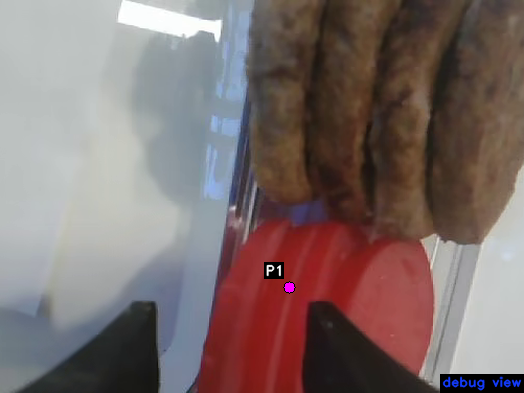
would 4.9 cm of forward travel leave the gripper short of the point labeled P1 no
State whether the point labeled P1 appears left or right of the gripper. right
